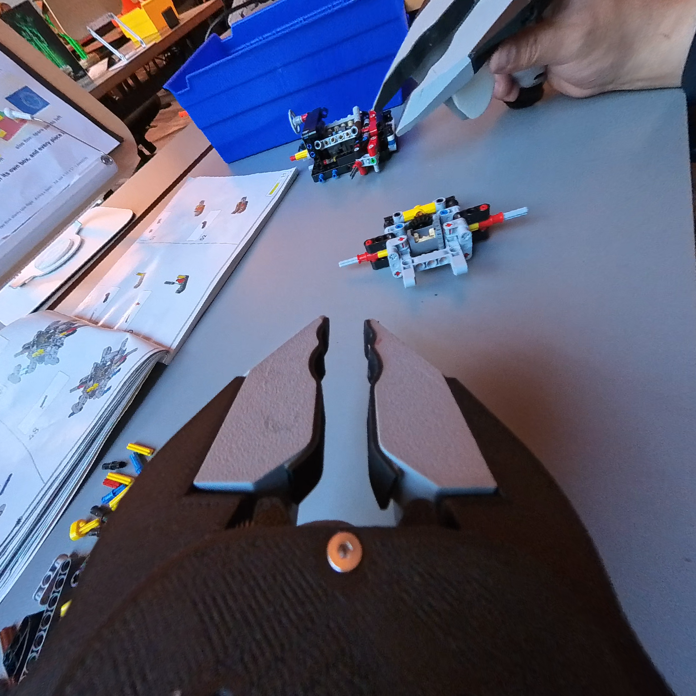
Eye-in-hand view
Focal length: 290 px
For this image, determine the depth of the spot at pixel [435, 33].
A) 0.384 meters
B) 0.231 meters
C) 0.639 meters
B) 0.231 meters
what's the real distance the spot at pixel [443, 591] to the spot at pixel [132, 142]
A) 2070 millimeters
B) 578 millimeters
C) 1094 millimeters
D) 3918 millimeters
B) 578 millimeters
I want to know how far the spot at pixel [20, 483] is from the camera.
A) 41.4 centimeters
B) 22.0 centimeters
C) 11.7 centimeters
B) 22.0 centimeters
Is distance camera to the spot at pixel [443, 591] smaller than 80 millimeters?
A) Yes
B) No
A) Yes
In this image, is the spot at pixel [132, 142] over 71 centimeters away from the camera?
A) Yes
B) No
B) No
